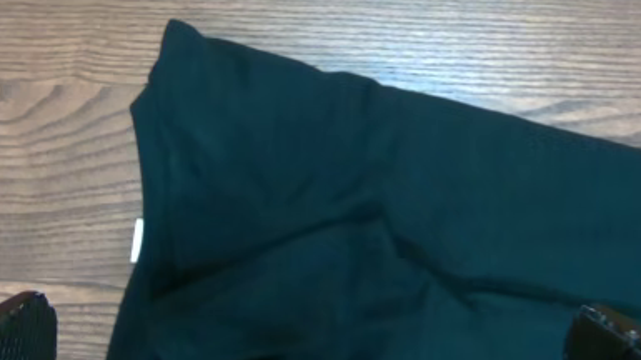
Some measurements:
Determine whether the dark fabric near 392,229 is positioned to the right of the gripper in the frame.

yes

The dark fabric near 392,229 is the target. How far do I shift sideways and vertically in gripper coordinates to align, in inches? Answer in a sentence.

The in-plane displacement from the gripper axis to the dark fabric near 392,229 amounts to 1.9 in right and 4.9 in down.

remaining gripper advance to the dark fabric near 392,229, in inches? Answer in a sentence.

Counting only the direction the gripper points, the dark fabric near 392,229 is ahead of the jaw tips by 7.9 in.

